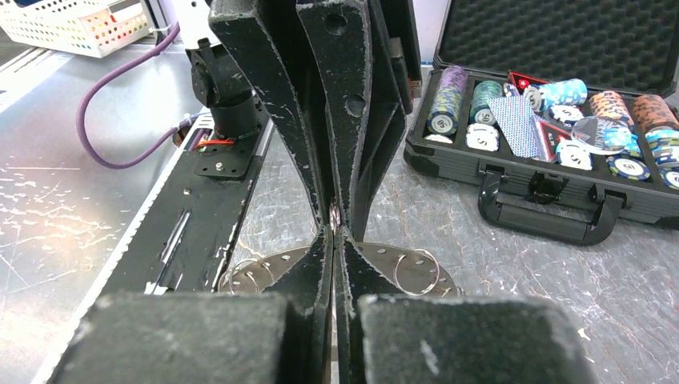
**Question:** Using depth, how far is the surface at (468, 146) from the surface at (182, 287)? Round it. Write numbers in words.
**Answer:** fourteen inches

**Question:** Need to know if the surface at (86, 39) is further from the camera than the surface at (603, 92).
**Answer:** yes

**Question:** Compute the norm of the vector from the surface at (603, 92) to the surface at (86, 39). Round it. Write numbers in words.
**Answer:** thirty-five inches

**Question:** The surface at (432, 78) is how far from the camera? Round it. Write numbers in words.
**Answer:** twenty-one inches

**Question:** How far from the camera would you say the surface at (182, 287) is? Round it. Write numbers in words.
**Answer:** fourteen inches

